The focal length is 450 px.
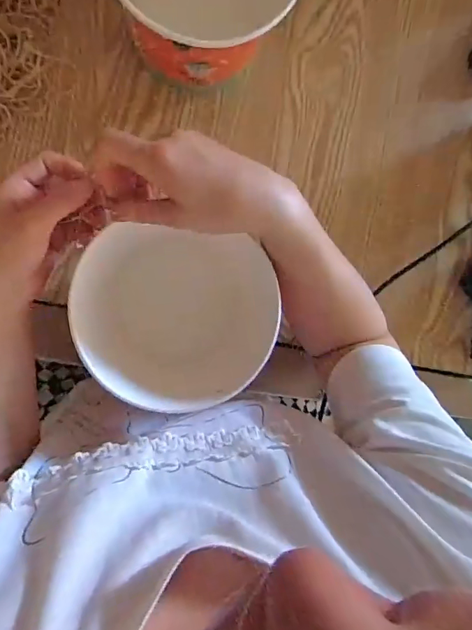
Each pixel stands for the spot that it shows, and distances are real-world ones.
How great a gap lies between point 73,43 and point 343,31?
28.4 centimetres

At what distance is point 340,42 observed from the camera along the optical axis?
1.629 feet

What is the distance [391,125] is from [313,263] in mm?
256

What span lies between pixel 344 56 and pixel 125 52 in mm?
235

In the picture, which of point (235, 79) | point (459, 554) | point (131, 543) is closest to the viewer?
point (459, 554)

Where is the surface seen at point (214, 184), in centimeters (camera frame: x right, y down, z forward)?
(-1.4, -8.5, 29.6)

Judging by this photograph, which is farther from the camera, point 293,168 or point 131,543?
point 293,168

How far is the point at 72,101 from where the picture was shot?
17.91 inches

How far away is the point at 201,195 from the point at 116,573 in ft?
0.770

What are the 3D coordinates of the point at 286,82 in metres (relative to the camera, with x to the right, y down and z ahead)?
(0.055, -0.251, 0.491)

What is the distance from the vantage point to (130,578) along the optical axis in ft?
0.849

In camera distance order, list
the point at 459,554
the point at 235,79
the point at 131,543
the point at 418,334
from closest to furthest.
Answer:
the point at 459,554, the point at 131,543, the point at 235,79, the point at 418,334

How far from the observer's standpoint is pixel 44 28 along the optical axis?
440 mm

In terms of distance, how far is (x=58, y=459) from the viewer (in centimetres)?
37.2

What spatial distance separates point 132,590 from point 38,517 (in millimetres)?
92

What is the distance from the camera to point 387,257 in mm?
520

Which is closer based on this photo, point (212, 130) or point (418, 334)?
point (212, 130)

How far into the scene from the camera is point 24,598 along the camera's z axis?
0.246 meters

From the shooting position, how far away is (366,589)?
9.68 inches

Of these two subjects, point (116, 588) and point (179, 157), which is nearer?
point (116, 588)

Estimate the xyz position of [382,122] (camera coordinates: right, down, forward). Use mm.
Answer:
(164, -215, 509)

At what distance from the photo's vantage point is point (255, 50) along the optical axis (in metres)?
0.475

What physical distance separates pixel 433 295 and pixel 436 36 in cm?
29.2
